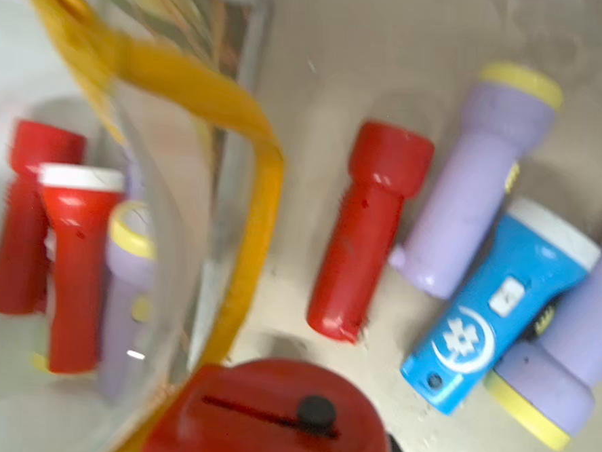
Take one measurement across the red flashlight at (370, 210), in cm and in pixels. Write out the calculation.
True size ≈ 11.7 cm
Opposite edges: (325, 335), (401, 129)
Size in the image = sqrt((401 - 325)^2 + (335 - 129)^2) = 220 px
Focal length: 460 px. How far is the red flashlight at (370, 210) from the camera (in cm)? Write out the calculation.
Distance from the camera = focal length * true size / size in the image = 460 * 11.7 / 220 = 24.5 cm
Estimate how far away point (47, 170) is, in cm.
26.4
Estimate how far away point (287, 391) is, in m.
0.081
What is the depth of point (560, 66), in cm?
26.9
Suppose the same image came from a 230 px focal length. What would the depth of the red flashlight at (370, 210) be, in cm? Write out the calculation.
Distance from the camera = focal length * true size / size in the image = 230 * 11.7 / 220 = 12.2 cm
